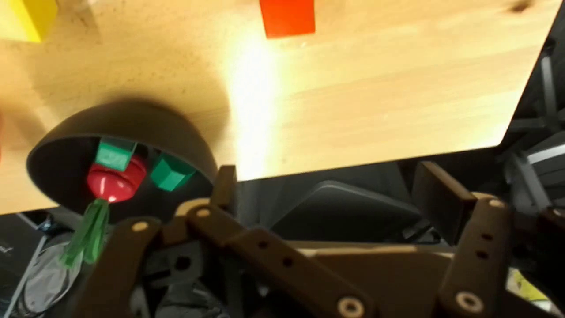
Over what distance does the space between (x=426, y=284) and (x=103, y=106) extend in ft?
0.975

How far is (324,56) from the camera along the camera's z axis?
261mm

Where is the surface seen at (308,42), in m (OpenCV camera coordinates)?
(0.020, -0.092, 0.253)

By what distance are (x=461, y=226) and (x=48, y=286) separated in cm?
282.9

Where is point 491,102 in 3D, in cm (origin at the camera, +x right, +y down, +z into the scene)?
(18.6, -5.2, 29.0)

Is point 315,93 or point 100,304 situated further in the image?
point 315,93

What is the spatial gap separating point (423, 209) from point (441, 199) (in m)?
0.021

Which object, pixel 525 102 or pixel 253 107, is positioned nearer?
pixel 253 107

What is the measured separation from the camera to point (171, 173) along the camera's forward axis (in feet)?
1.120

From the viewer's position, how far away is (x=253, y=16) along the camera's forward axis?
0.784ft

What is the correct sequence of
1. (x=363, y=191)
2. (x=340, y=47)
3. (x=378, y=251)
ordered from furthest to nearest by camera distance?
(x=363, y=191), (x=340, y=47), (x=378, y=251)

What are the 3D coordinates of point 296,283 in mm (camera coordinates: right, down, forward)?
(3, 28, 74)

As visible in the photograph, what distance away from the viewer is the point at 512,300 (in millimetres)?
78

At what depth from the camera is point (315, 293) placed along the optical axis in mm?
72

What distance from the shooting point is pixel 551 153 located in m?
1.170

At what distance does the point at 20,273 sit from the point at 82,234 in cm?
239.9

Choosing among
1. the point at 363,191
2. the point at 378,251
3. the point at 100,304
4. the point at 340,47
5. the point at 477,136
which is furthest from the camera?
the point at 363,191

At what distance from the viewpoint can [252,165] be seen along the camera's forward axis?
0.369 meters

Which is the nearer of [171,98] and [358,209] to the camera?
[171,98]

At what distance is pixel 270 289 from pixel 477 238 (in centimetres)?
5.7

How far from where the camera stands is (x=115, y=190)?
0.326 metres

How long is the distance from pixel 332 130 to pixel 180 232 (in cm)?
24.3

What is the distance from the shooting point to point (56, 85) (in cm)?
29.7
